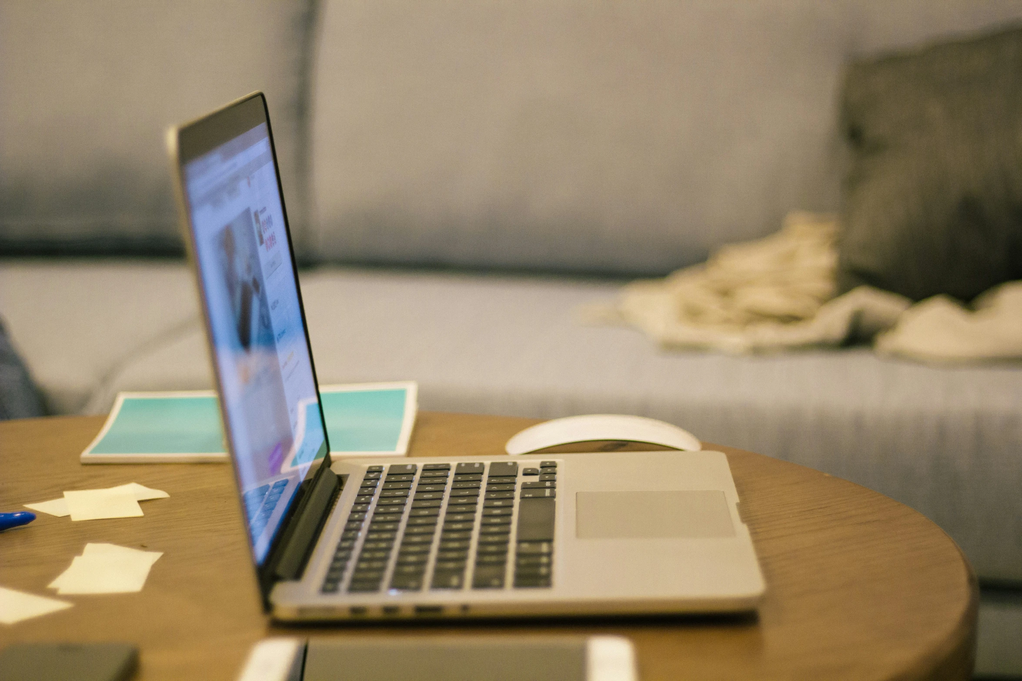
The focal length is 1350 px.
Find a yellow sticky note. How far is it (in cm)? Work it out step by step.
Location: (101, 504)
Edges: (68, 503), (141, 506)
Apparent size = sqrt((141 - 68)^2 + (506 - 503)^2) = 73 px
Real size ≈ 3.8 cm
Depth = focal length * real size / apparent size = 1350 * 3.8 / 73 = 70.3 cm
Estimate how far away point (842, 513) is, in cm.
66.9
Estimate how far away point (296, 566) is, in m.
0.598
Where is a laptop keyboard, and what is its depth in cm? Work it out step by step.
Location: (449, 529)
Edges: (336, 547), (553, 513)
Apparent size = sqrt((553 - 336)^2 + (547 - 513)^2) = 220 px
Real size ≈ 10.2 cm
Depth = focal length * real size / apparent size = 1350 * 10.2 / 220 = 62.6 cm
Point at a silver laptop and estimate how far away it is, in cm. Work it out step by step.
Location: (417, 497)
Edges: (168, 146), (752, 608)
Apparent size = sqrt((752 - 168)^2 + (608 - 146)^2) = 745 px
Real size ≈ 33.7 cm
Depth = focal length * real size / apparent size = 1350 * 33.7 / 745 = 61.1 cm
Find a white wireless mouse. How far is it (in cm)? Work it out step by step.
Location: (602, 432)
Edges: (508, 440), (692, 434)
Apparent size = sqrt((692 - 508)^2 + (440 - 434)^2) = 184 px
Real size ≈ 10.1 cm
Depth = focal length * real size / apparent size = 1350 * 10.1 / 184 = 74.1 cm
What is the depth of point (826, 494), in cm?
69.2
